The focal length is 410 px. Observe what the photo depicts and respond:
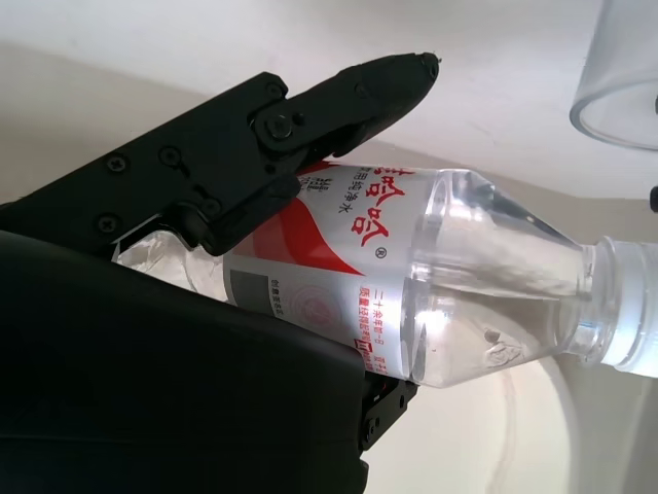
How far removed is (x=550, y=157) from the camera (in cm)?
47.8

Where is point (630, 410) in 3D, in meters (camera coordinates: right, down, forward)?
(0.522, 0.288, 0.713)

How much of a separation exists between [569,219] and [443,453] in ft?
1.52

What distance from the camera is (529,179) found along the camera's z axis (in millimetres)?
637

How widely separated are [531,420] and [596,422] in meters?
0.12

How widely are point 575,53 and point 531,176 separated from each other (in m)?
0.41

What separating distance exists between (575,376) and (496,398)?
0.15m

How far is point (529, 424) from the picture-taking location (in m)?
0.71

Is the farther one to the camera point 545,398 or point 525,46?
point 545,398

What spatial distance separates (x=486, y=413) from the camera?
0.70 meters

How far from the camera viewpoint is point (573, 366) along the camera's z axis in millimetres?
704

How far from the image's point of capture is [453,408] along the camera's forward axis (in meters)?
0.69

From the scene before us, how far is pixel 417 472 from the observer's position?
0.70 metres

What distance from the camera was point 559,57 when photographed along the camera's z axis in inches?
9.31

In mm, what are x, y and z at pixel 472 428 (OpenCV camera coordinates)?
(235, 314, 699)

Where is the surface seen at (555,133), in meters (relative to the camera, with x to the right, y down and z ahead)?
(0.205, -0.108, 0.376)

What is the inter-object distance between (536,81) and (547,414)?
2.060 feet

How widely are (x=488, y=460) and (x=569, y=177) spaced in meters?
0.51

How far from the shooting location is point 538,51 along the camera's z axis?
9.29 inches
